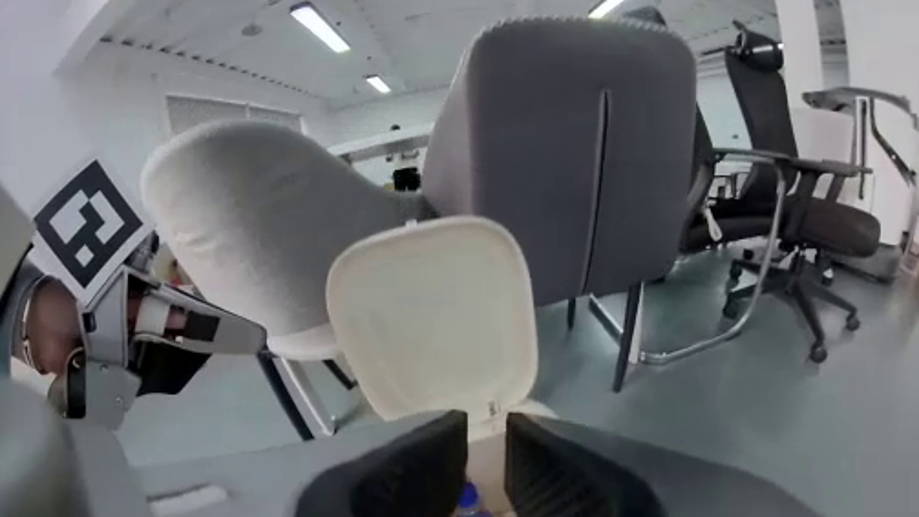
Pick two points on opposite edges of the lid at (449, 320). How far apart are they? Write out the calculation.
Actual span: about 18.3 cm
Endpoints: (341, 342), (531, 305)
Span in the image = sqrt((531 - 341)^2 + (342 - 305)^2) = 194 px
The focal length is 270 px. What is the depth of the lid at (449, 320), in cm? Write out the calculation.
Distance from the camera = focal length * actual span / span in the image = 270 * 18.3 / 194 = 25.5 cm
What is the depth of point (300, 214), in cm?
26.0
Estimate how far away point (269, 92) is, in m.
3.033
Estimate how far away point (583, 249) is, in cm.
40.1
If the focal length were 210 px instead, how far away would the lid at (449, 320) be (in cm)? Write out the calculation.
Distance from the camera = focal length * actual span / span in the image = 210 * 18.3 / 194 = 19.8 cm
